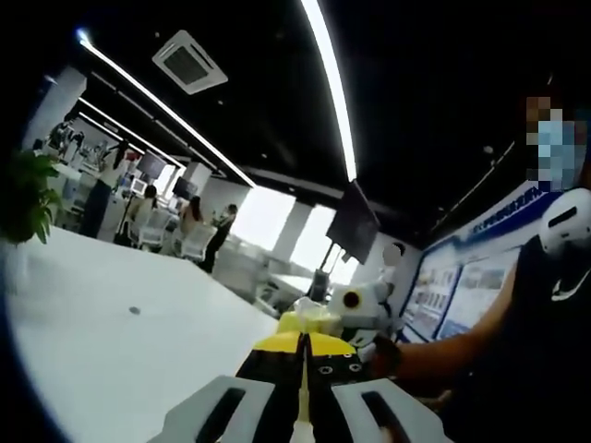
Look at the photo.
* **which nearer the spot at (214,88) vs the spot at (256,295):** spot at (256,295)
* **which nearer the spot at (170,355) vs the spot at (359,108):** spot at (170,355)
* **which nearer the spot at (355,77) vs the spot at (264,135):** spot at (355,77)
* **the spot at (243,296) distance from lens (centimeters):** 164
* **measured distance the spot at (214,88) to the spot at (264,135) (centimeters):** 142
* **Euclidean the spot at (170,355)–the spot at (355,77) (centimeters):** 250
